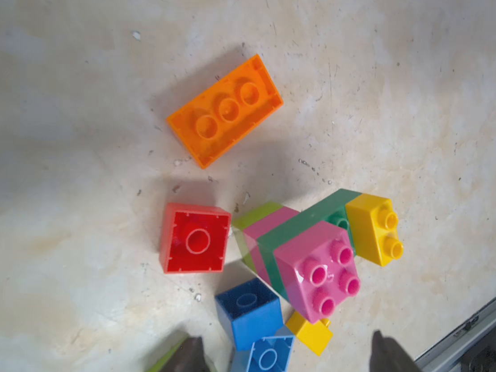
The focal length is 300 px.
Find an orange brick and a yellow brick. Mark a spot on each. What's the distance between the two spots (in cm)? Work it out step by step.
Orange brick: at (227, 111), depth ≈ 17.2 cm
Yellow brick: at (373, 219), depth ≈ 15.2 cm
Gap in the image plane ≈ 9.5 cm
Depth gap = 17.2 - 15.2 = 2.0 cm
Total distance = √(gap in the image plane² + depth gap²) = √(9.5² + 2.0²) = 9.7 cm
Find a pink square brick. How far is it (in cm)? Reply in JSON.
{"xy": [316, 258], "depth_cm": 13.4}
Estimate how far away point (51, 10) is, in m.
0.135
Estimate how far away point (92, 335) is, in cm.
15.8
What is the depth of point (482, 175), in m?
0.343
